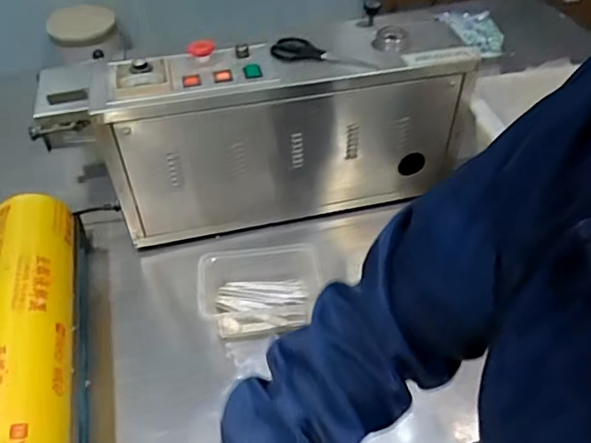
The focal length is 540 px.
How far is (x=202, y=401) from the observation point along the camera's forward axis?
677 mm

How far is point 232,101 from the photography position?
0.712m

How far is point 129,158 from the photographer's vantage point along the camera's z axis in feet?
2.394

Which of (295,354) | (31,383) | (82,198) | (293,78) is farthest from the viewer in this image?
(82,198)

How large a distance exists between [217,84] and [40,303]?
346mm

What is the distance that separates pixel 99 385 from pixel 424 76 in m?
0.603

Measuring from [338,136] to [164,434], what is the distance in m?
0.463

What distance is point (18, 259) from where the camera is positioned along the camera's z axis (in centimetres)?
65.4

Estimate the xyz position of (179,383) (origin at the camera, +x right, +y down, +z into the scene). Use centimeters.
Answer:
(-15.1, 21.0, 70.5)

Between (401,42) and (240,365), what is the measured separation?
1.634 feet

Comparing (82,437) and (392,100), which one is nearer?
(82,437)

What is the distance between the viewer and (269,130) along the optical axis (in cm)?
76.0

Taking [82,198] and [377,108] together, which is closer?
[377,108]

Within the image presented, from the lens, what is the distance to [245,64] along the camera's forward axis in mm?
746

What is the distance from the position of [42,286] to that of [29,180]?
1.683 ft

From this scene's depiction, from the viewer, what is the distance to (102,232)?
888 millimetres

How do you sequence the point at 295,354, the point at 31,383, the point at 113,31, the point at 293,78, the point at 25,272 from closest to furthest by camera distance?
the point at 295,354, the point at 31,383, the point at 25,272, the point at 293,78, the point at 113,31

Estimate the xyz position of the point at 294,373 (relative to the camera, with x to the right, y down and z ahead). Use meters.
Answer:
(-0.001, 0.110, 0.394)

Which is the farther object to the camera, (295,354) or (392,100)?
(392,100)

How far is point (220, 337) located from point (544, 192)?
1.823ft

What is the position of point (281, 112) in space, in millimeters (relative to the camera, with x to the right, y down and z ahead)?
(-19, -149, 744)

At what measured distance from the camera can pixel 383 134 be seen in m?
0.817

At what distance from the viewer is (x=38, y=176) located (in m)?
1.083
